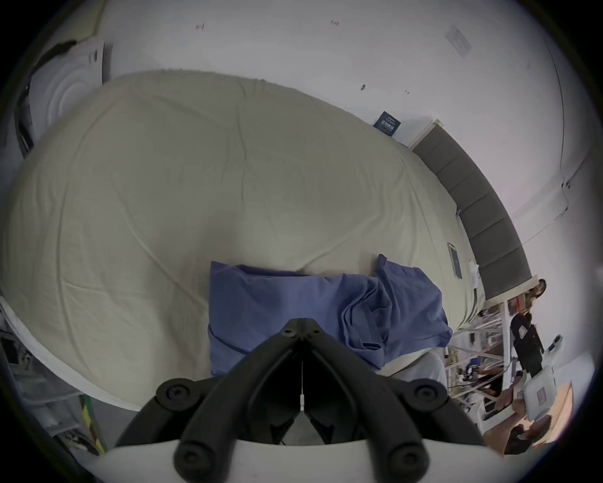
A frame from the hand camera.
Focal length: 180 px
the surface at column 178, row 262 vs the surface at column 350, row 114, which is further away
Answer in a sentence. Of the surface at column 178, row 262 and the surface at column 350, row 114, the more distant from the viewpoint is the surface at column 350, row 114.
I want to know how far the surface at column 185, row 323 is from the camera. Answer in a sentence. The z-distance from the camera to the surface at column 185, row 323 is 153 mm.
The surface at column 437, row 261: more than 770 mm from the lens or not? True or false? False
Find the distance between the surface at column 163, row 330 and the camera. Answer in a sentence. In this image, the depth of the surface at column 163, row 330 is roughly 137 mm.
Find the distance between the surface at column 285, row 335 and the camera. Answer in a sentence. Looking through the camera, the surface at column 285, row 335 is about 81 mm away.
Depth reading at the surface at column 279, row 109? Answer in a sentence. By my estimate, the surface at column 279, row 109 is 465 mm from the camera.
